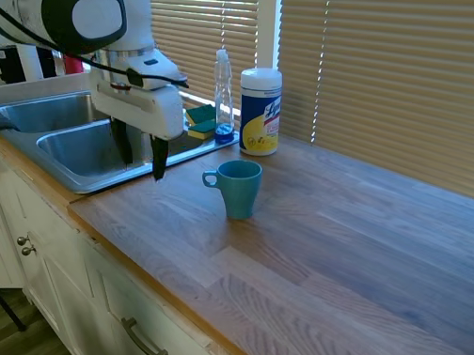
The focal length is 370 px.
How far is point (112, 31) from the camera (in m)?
0.460
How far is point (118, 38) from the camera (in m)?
0.480
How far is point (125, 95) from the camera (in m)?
0.585
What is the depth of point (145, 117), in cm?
57.3
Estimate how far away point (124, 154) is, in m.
0.682
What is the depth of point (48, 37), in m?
0.434
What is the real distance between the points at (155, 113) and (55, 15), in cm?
17.8
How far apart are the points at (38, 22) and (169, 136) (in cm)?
21.4
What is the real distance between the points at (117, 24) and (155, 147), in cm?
19.4
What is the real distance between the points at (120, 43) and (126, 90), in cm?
7.1
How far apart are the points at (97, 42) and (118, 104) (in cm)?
15.7
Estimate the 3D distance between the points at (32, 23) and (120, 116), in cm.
20.1
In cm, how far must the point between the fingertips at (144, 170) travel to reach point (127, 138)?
6.4
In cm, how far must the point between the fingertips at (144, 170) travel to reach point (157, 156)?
7.9
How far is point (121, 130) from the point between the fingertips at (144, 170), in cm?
8.1
